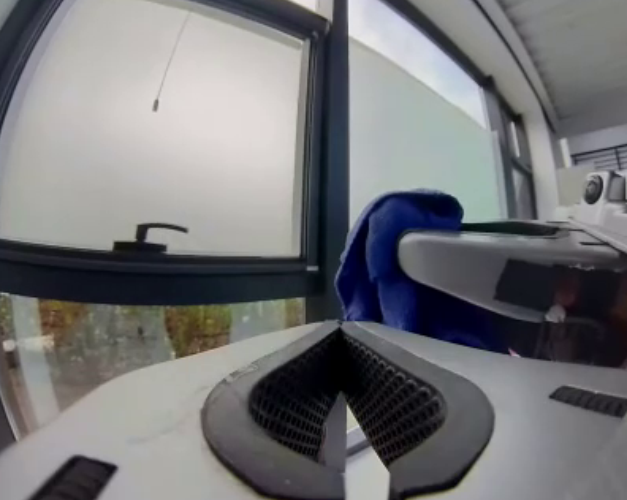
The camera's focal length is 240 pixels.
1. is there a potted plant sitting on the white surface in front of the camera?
no, there's no potted plant on it.
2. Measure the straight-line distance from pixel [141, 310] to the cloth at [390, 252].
around 63.7 centimeters
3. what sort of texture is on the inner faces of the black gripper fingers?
they have a mesh-like grid texture full of little holes.
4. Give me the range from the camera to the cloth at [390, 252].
around 13.1 centimeters
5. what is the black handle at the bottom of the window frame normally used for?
it's used to open, close and latch the window.
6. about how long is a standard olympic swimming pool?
50 metres
